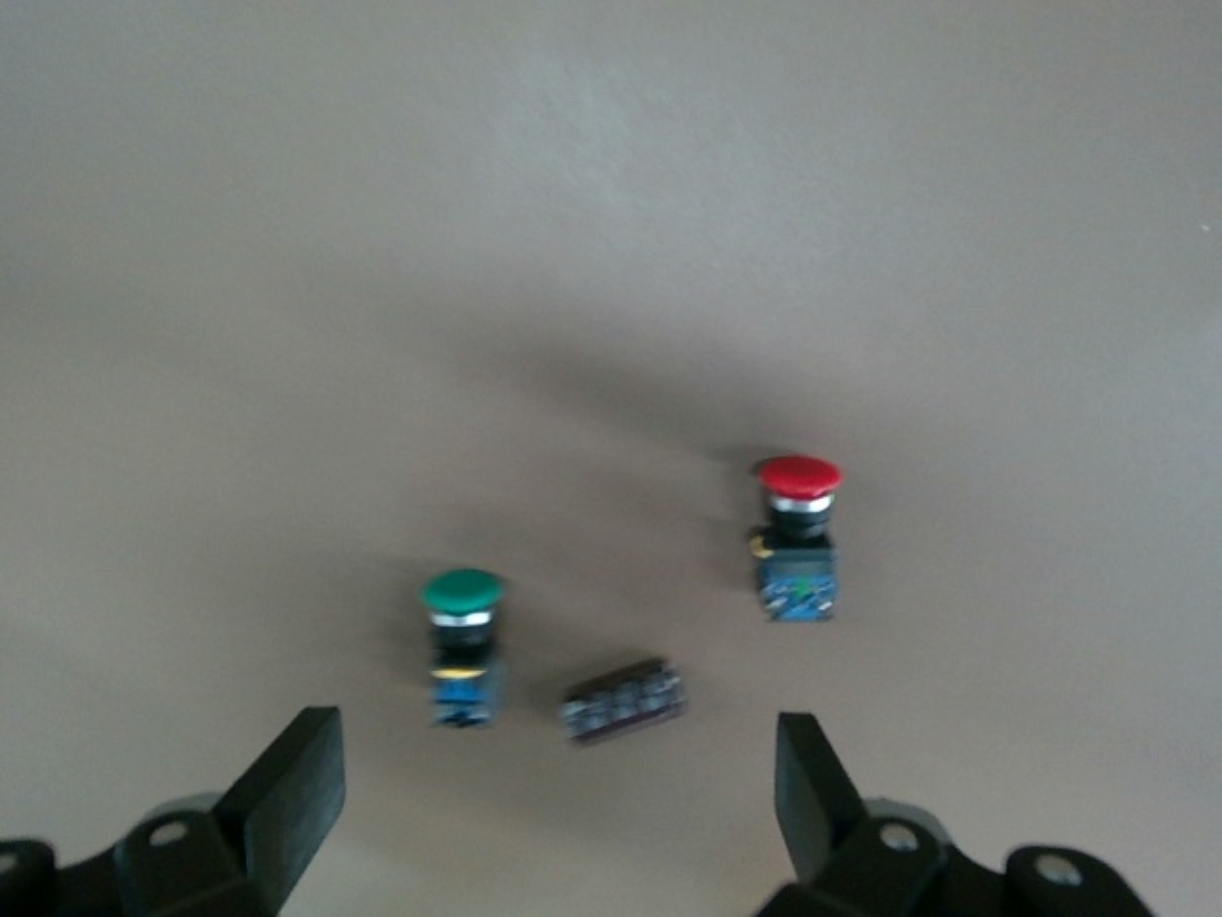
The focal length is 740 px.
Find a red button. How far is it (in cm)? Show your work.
Location: (791, 476)
Edge pixels: (760, 477), (841, 477)
Span in the image = 841 - 760 = 81 px
Actual span ~ 3.9 cm
Depth = focal length * actual span / span in the image = 740 * 3.9 / 81 = 35.6 cm
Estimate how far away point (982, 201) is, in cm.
34.5
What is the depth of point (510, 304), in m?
0.367
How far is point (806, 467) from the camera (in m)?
0.370
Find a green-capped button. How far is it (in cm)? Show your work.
Location: (461, 591)
Edge pixels: (422, 592), (503, 592)
Span in the image = 503 - 422 = 81 px
Actual span ~ 4.1 cm
Depth = focal length * actual span / span in the image = 740 * 4.1 / 81 = 37.5 cm
